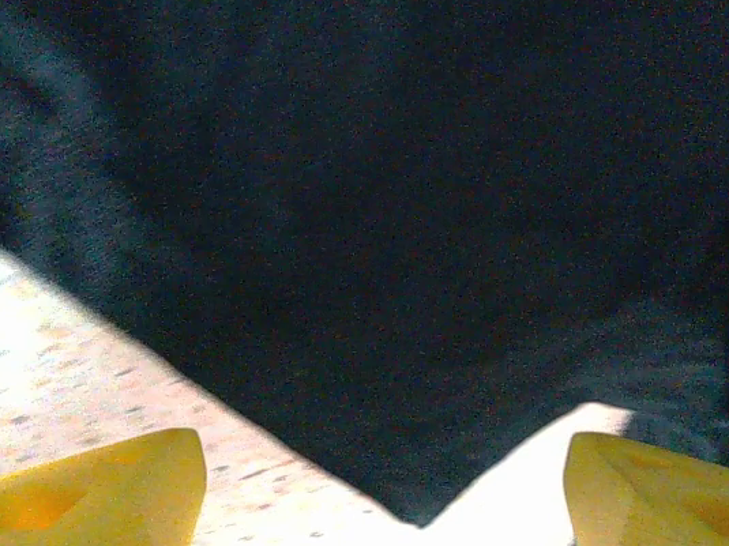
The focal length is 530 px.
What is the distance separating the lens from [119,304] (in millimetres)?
100

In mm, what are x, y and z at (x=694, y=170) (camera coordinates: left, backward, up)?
(-90, -141, 28)

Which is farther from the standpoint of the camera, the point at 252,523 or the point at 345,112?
the point at 252,523

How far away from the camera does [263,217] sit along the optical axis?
0.102 metres

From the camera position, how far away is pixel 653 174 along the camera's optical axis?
0.136 metres

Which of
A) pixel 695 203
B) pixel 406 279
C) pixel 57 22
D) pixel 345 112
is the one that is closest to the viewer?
pixel 57 22

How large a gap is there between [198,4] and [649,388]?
0.189m

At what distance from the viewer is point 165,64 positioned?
3.21 inches

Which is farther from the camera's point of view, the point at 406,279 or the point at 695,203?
the point at 695,203

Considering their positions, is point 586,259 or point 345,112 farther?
point 586,259

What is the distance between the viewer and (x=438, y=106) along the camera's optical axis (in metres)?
0.103

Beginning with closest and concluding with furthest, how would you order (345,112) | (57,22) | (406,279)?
(57,22) → (345,112) → (406,279)

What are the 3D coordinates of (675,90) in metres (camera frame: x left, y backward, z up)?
(-0.074, -0.123, 0.044)

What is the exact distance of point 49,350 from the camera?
0.101 metres

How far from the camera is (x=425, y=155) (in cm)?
10.8

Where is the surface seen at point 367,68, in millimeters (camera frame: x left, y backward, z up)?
(0, -94, 36)

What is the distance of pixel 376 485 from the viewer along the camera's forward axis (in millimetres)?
164

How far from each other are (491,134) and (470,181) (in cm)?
1.1

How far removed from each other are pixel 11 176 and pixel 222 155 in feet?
0.105

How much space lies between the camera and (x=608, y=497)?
0.077 m

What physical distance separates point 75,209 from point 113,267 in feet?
0.042

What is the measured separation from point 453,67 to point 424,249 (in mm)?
40

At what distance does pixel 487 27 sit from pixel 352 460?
117mm
